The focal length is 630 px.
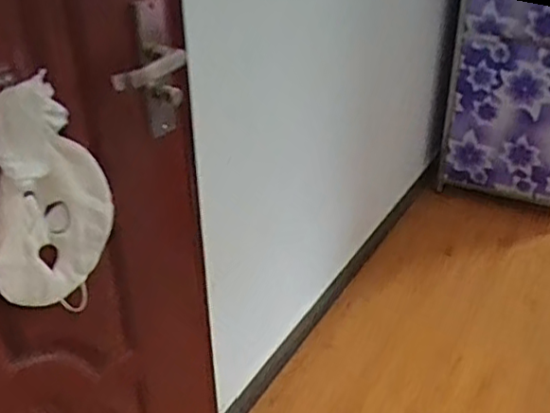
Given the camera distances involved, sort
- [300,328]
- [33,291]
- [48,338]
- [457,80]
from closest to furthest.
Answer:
[33,291]
[48,338]
[300,328]
[457,80]

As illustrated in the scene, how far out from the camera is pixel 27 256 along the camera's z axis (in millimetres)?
775

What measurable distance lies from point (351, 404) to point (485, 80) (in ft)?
3.964

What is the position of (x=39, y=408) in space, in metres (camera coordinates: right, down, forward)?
(-0.349, 0.299, 0.928)

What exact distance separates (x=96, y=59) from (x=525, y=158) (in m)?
2.108

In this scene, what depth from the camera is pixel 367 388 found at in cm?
194.4

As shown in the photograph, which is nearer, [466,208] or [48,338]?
[48,338]

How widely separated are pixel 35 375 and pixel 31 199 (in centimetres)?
28.2

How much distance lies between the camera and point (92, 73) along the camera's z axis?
798 mm

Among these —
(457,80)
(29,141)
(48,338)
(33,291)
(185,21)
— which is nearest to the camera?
(29,141)

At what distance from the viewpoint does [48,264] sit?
82.2cm

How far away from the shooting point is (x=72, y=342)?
0.936 meters

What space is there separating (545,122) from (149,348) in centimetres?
187.2

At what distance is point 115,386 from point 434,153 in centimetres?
184.6

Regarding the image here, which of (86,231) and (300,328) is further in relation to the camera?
(300,328)

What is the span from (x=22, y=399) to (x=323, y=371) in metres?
1.180

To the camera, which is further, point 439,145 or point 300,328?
point 439,145

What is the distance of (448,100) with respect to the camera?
2.365 meters

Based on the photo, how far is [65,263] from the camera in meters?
0.846

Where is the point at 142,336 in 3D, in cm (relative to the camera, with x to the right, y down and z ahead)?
(-22.7, 22.3, 107.7)

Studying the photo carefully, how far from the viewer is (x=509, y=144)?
2479 mm

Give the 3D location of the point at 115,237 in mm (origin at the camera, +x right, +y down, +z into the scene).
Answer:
(-236, 46, 932)

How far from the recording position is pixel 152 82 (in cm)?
87.0
